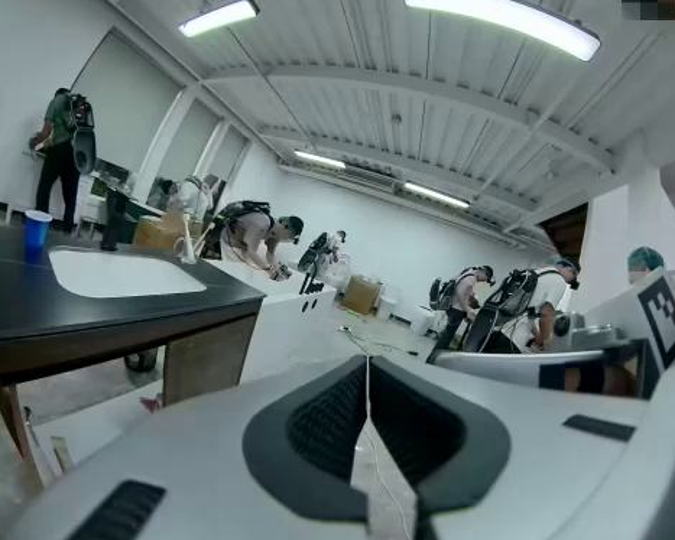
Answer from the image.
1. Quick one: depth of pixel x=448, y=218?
4.138 metres
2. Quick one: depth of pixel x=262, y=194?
5.257 metres
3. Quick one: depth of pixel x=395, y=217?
4.642 metres
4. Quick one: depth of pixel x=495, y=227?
3.886 metres
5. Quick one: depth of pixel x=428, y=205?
4.384 metres
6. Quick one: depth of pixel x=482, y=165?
2.512 metres
